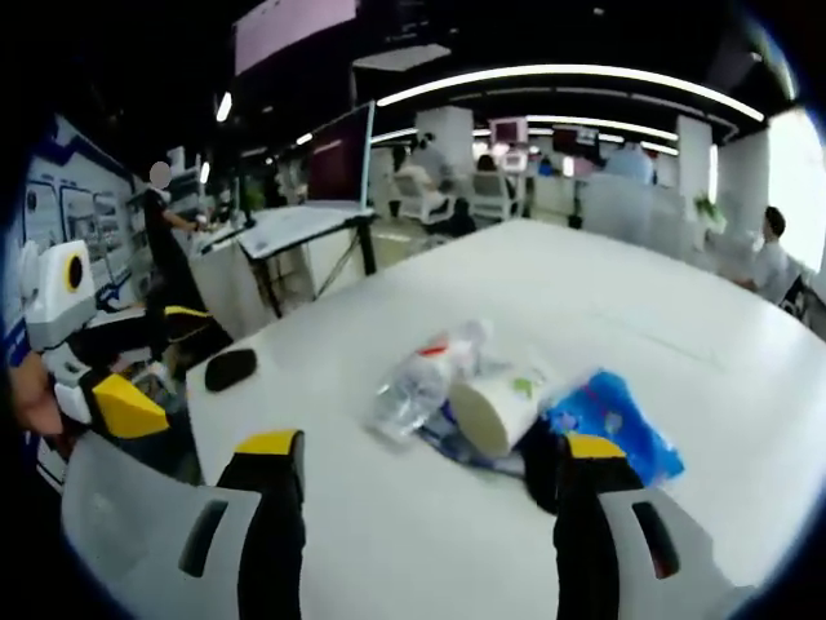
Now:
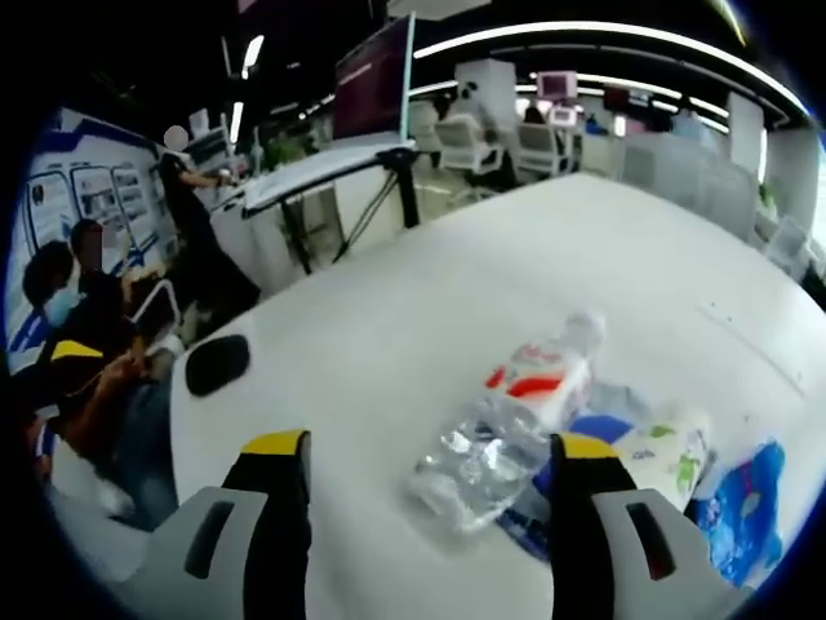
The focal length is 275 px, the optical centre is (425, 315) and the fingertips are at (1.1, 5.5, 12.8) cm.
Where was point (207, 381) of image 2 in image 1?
[221, 381]
